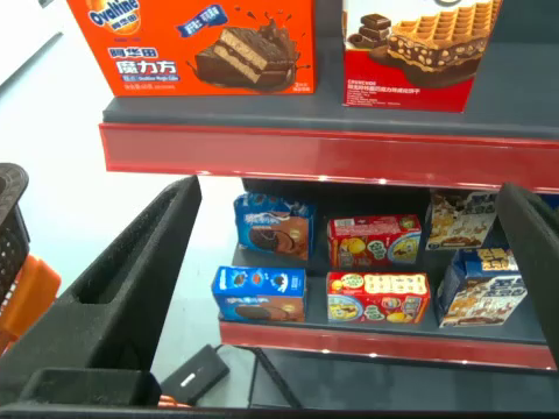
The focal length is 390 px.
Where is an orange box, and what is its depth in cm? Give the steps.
Position in the image: (192, 47)
Edge pixels: (91, 48), (313, 48)
Apparent size = 313 - 91 = 222 px
True size ≈ 17.3 cm
Distance = focal length × true size / apparent size = 390 × 17.3 / 222 = 30.4 cm
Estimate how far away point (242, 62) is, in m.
0.297
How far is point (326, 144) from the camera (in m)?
0.297
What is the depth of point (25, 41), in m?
1.692
